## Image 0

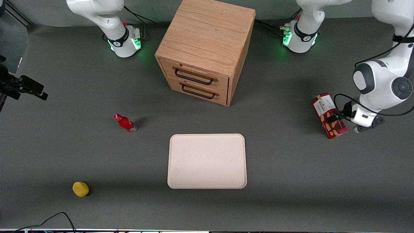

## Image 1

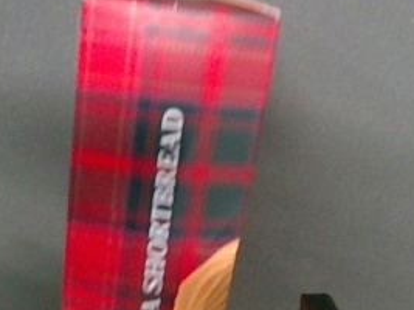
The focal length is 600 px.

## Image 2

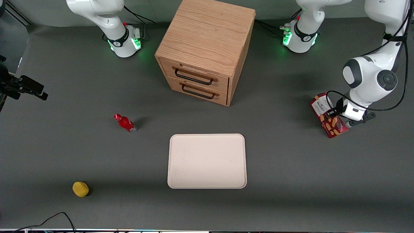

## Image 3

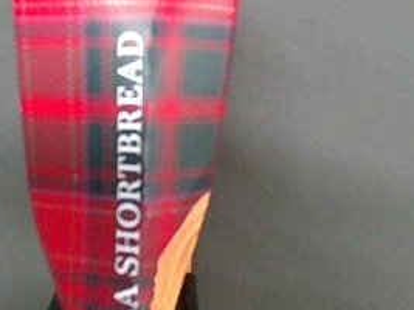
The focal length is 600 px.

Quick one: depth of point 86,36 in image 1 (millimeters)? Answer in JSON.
{"result_mm": 123}
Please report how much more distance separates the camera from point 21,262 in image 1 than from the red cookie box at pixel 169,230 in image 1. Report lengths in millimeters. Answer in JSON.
{"result_mm": 104}
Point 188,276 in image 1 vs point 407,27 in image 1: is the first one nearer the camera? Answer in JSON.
{"result": true}
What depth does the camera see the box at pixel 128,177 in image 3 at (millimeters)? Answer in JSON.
{"result_mm": 101}
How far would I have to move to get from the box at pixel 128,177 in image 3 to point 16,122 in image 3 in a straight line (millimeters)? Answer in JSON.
{"result_mm": 117}
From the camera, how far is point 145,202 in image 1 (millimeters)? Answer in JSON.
{"result_mm": 131}
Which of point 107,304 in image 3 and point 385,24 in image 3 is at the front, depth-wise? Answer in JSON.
{"result": "point 107,304 in image 3"}
